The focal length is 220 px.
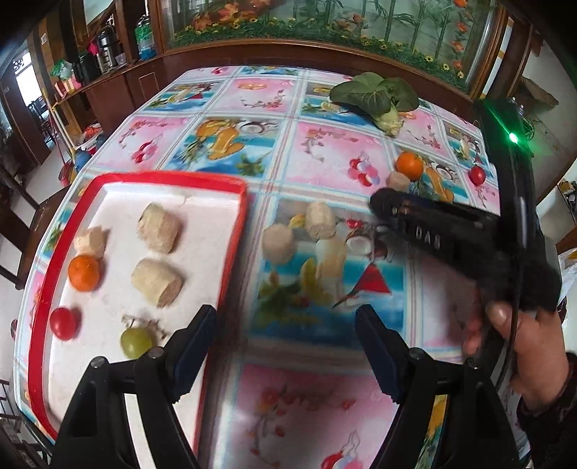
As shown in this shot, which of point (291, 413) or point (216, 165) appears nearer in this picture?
point (291, 413)

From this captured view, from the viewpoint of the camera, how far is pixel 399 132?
0.29m

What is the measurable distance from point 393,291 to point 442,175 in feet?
0.69

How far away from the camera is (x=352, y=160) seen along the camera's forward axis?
23.7 cm

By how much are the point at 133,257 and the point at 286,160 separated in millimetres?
184

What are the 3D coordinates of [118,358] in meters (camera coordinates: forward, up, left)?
(0.124, -0.088, 0.134)

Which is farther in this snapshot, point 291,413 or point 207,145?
point 207,145

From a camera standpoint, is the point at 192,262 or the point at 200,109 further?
the point at 200,109

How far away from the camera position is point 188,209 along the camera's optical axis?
19.2cm

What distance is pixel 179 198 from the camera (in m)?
0.20

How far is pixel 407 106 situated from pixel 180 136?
1.144 ft

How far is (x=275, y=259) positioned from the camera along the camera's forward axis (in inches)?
6.54

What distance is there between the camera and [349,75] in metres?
0.82

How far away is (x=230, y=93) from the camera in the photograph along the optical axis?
311 millimetres

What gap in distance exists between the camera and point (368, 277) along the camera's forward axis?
0.564 ft

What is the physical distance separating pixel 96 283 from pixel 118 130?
0.893ft

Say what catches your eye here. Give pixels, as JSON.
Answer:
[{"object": "bright window", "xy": [27, 76]}, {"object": "dark wood cabinet", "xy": [325, 54]}]

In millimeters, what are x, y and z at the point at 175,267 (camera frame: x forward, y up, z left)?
(164, -15, 89)
